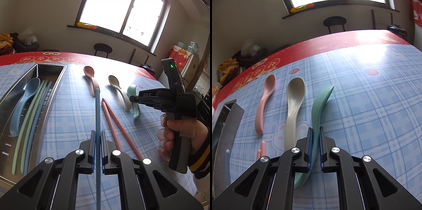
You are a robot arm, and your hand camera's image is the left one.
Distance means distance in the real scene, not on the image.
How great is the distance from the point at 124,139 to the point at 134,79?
0.35 metres

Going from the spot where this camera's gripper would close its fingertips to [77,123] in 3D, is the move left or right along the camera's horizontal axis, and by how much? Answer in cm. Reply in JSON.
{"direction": "left", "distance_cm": 3.8}

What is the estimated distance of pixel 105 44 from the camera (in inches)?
46.70

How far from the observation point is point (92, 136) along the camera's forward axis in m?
0.10

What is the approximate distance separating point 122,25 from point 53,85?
1.56m

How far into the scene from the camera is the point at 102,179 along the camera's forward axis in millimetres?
109

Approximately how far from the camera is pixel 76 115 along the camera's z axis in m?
0.18

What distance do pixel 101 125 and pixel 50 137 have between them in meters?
0.09

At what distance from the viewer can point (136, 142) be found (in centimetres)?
17.9

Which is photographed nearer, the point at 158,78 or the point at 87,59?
the point at 87,59

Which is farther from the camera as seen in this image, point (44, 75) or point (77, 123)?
point (44, 75)

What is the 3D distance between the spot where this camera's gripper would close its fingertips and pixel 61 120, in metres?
0.07

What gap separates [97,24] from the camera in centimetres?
105.3

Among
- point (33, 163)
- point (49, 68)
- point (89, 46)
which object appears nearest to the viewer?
point (33, 163)

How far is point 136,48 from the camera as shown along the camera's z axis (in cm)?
136.9

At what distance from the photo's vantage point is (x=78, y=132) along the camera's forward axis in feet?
0.51

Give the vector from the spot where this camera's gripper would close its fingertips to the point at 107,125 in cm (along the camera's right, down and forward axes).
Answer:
(1.5, 0.1, 6.0)

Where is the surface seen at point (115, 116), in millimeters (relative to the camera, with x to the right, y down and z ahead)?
(21, 24, 205)

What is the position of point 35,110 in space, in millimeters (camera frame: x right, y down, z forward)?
(-127, 11, 152)

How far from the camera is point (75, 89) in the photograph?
0.24 meters

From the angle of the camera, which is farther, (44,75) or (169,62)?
(44,75)

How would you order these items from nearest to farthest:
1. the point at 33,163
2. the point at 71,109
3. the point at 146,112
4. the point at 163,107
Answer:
the point at 33,163 → the point at 163,107 → the point at 71,109 → the point at 146,112

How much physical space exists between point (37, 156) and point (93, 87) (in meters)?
0.21

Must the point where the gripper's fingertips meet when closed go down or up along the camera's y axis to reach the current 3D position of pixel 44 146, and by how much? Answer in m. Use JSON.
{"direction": "down", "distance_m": 0.023}

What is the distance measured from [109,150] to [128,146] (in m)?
0.10

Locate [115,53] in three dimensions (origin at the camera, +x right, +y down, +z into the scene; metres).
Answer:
(0.165, -0.769, 1.325)

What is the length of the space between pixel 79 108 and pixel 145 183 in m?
0.18
